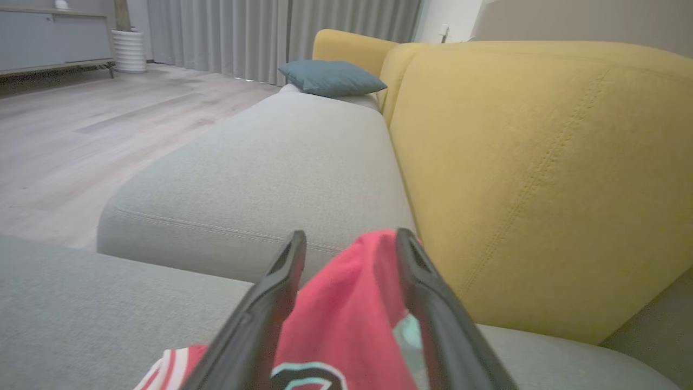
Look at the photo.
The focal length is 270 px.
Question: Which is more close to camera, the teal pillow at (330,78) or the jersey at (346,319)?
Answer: The jersey.

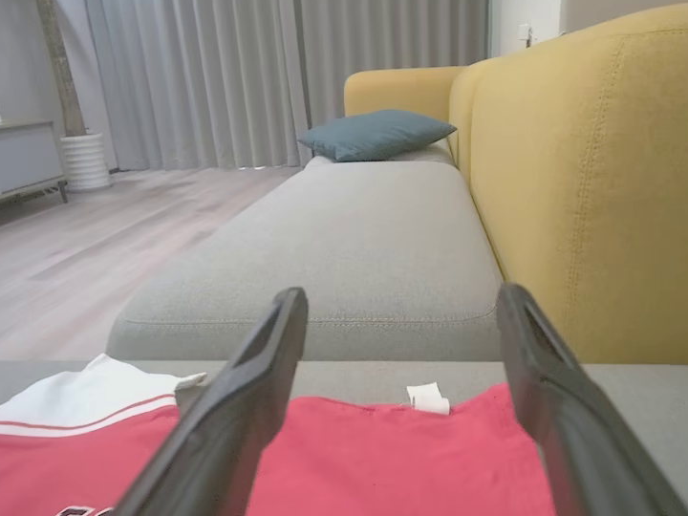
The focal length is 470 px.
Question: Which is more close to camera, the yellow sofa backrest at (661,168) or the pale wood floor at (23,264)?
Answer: The yellow sofa backrest.

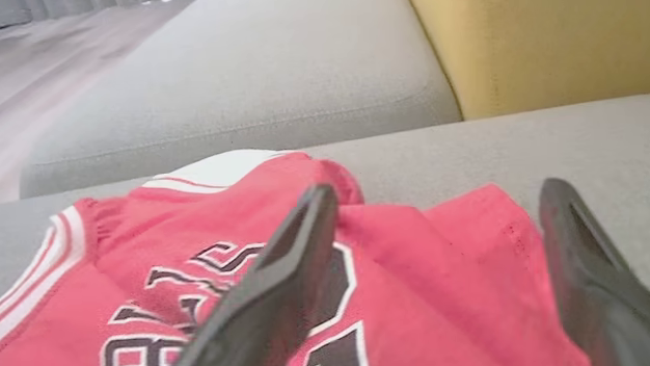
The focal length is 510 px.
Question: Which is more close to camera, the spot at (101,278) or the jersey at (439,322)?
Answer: The jersey at (439,322).

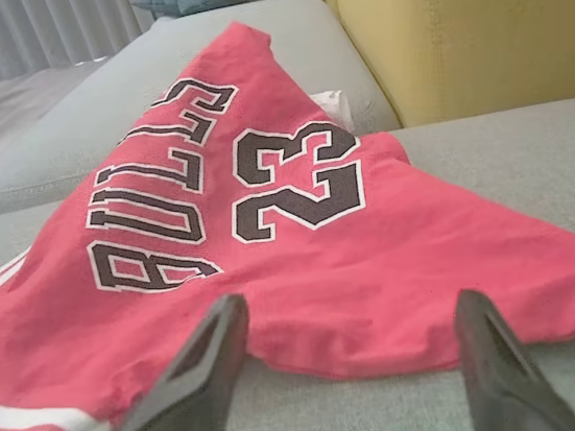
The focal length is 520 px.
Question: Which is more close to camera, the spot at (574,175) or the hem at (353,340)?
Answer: The hem at (353,340).

